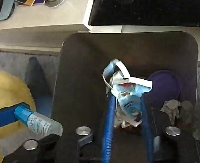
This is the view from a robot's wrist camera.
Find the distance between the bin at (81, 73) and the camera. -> Roughly 0.237 m
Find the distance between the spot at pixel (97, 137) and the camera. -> Roughly 0.081 m
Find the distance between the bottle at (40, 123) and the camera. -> Roughly 0.143 m
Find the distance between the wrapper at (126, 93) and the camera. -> Roughly 0.122 m
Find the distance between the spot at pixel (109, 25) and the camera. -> Roughly 0.251 m
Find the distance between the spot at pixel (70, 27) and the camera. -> Roughly 0.279 m
